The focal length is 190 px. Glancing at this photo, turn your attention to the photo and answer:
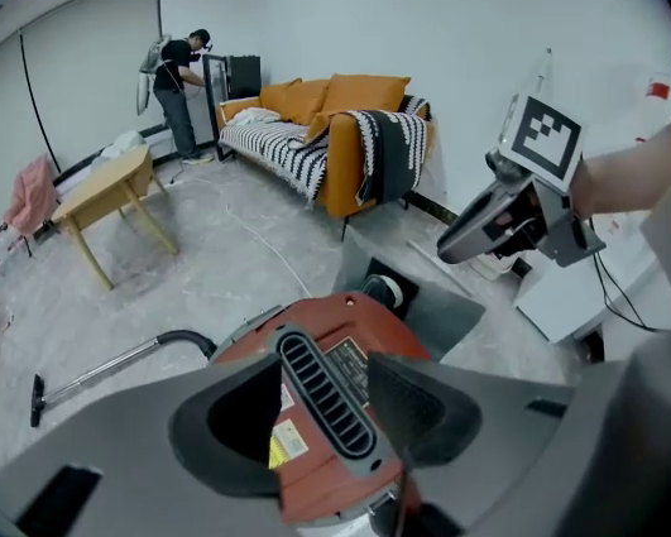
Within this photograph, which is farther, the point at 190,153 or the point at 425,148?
the point at 190,153

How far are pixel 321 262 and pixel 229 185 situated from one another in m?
1.05

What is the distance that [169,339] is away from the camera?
0.51m

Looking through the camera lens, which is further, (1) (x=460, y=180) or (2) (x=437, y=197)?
(2) (x=437, y=197)

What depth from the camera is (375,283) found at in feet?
0.77

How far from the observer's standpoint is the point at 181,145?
143.9 cm

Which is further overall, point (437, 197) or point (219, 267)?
point (437, 197)

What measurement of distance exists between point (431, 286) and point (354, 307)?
5.33 inches

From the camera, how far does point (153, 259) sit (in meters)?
0.74

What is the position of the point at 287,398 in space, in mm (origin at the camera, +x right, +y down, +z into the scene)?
(-40, 113, 144)

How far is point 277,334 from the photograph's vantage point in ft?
0.48

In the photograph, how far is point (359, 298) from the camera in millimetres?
213

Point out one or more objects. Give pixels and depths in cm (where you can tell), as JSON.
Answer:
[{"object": "black ribbed handle", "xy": [326, 396], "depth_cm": 11.8}, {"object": "orange sofa", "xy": [345, 130], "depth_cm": 53.1}, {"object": "wooden table", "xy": [111, 193]}]

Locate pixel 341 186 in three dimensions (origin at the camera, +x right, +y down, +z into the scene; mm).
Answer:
(26, -310, 688)

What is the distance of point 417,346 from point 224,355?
20.3cm

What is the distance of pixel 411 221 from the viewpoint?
1.12 meters

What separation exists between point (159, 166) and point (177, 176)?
76.0 cm

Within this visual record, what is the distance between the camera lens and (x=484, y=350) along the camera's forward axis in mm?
611
